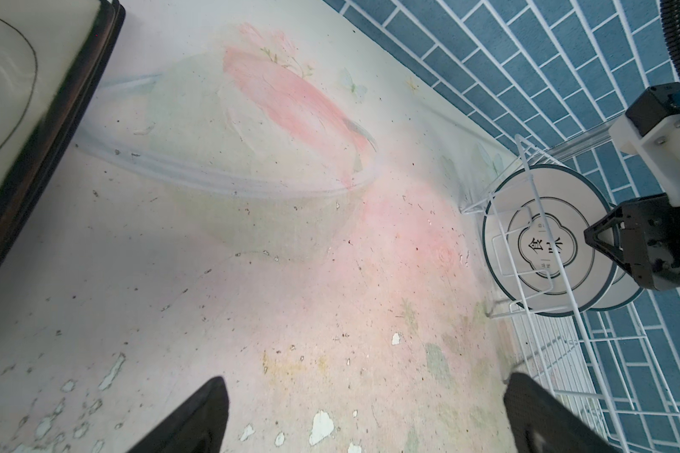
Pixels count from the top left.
**Measure the gap from the fingertips to the round plate at (x=573, y=203).**
The gap is 0.349 meters.

